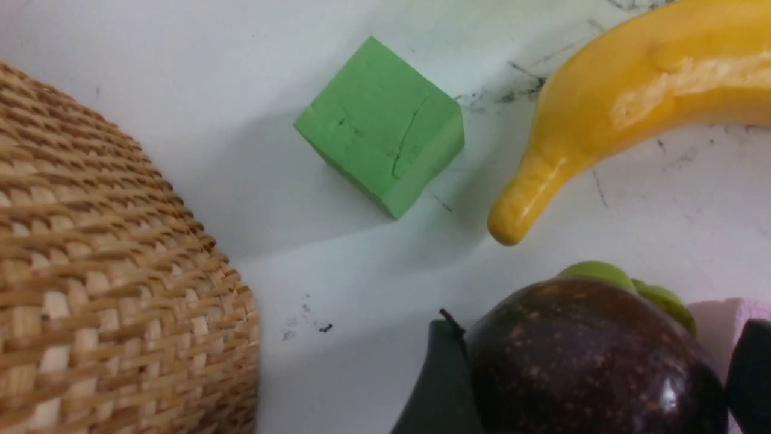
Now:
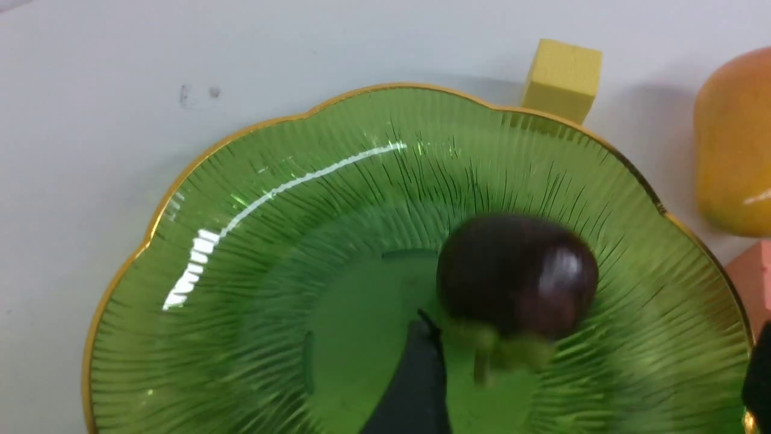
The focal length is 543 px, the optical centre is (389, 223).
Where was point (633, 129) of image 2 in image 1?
out of view
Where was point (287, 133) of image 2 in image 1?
out of view
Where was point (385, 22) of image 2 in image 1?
out of view
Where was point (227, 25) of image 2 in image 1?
out of view
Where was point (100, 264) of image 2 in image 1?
out of view
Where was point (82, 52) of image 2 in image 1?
out of view
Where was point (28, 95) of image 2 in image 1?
out of view
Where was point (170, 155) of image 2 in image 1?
out of view
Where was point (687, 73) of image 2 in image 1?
out of view
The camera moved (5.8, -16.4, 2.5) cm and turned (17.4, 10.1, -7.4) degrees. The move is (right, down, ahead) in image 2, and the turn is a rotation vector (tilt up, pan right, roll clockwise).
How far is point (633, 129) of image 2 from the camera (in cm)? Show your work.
Same point in image 1: out of view, so can't triangulate
Depth by eye ≈ 30.0 cm
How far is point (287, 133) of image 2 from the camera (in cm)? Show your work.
Same point in image 1: out of view, so can't triangulate
Depth by eye ≈ 24.7 cm
